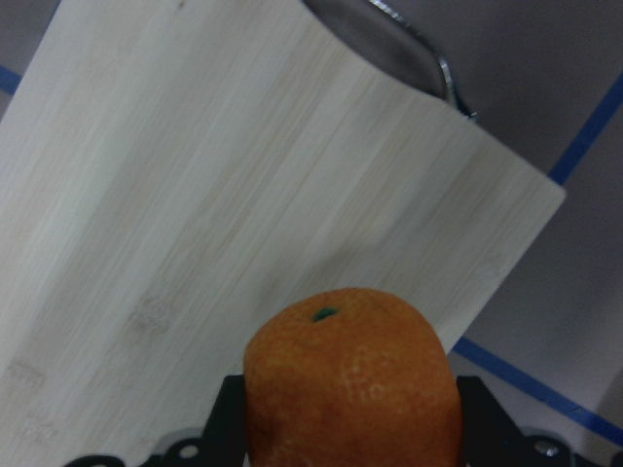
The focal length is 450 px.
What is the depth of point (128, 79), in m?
0.181
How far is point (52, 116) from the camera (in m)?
0.184
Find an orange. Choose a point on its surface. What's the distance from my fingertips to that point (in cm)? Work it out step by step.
Where the fingertips would meet: at (348, 396), depth ≈ 16.0 cm
Orange: at (348, 379), depth ≈ 11.9 cm
Forward = object depth - fingertip depth = 11.9 - 16.0 = -4.1 cm
Right of the fingertips ≈ -0.3 cm
Down from the fingertips ≈ -1.9 cm
Straight-line distance = √(forward² + right² + down²) = √((-4.1)² + (-0.3)² + (-1.9)²) = 4.5 cm
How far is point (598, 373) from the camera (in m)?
0.272
